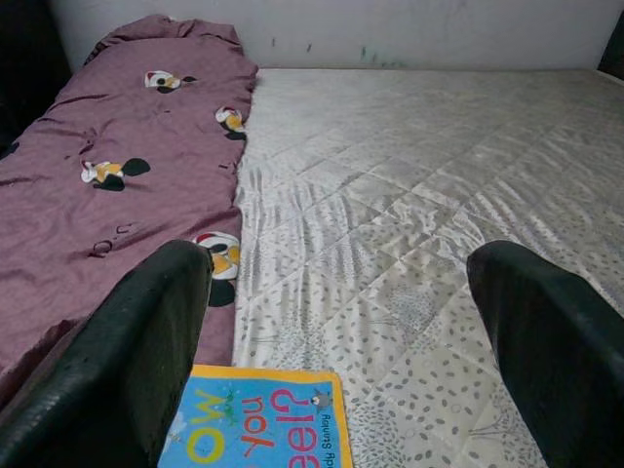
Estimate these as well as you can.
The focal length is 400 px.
point (597, 175) distance from viewpoint (inches) = 31.5
point (241, 199) distance from viewpoint (inches) = 27.5
point (299, 419) distance from viewpoint (inches) = 14.9
point (498, 327) distance from viewpoint (inches) = 3.6
point (543, 375) distance from viewpoint (inches) = 2.9
point (610, 322) distance from viewpoint (inches) = 2.5
point (351, 90) depth estimate (inches) = 46.3
